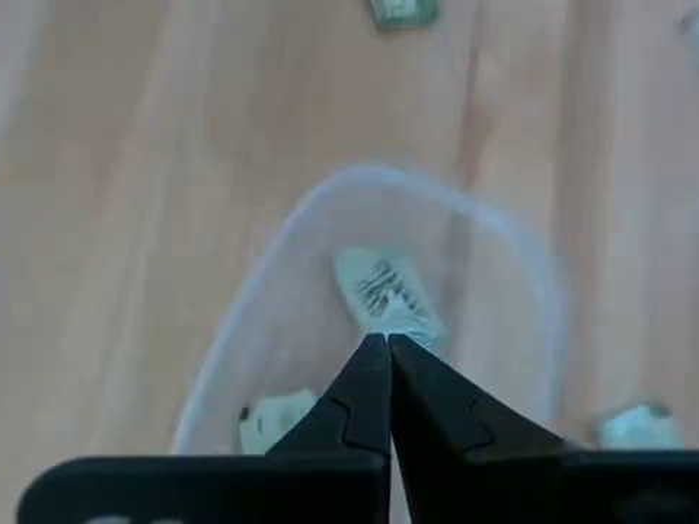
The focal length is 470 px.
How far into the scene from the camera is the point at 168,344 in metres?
0.18

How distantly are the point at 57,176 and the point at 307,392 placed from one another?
133 millimetres

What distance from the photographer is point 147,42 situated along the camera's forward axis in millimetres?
208

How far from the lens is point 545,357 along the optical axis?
20.3 cm

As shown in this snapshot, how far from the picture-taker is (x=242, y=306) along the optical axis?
187 millimetres

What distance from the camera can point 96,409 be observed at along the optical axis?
0.556 feet

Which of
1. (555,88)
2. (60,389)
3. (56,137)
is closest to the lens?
(60,389)

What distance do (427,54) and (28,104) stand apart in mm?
179

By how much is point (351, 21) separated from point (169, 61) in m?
0.09

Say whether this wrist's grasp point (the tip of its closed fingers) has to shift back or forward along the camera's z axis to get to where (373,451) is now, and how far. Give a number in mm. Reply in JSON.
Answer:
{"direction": "back", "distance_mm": 52}

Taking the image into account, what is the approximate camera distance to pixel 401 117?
0.22 m

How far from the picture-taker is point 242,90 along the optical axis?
209 millimetres

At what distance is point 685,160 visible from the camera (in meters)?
0.24

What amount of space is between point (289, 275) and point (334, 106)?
8.1cm

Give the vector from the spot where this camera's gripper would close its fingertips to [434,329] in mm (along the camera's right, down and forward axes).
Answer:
(27, 8, 86)

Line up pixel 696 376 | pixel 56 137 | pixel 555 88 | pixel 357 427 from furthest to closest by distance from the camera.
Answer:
pixel 555 88, pixel 696 376, pixel 56 137, pixel 357 427

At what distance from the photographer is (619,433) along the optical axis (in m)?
0.20

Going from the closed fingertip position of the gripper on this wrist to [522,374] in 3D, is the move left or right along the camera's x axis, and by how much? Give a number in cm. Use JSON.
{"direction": "right", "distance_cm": 6.5}

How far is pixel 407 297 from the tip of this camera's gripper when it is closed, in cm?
8.7

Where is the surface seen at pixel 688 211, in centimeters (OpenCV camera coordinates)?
(16.5, -2.4, 23.2)

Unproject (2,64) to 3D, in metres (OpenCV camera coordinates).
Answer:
(-0.147, -0.083, 0.194)

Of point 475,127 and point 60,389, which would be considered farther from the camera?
point 475,127

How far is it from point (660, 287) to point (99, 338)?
0.24 meters

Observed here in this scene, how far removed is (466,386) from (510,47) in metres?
0.21

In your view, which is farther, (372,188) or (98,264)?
(372,188)

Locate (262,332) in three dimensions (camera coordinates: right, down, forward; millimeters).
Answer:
(-34, 28, 186)

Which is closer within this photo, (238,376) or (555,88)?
(238,376)
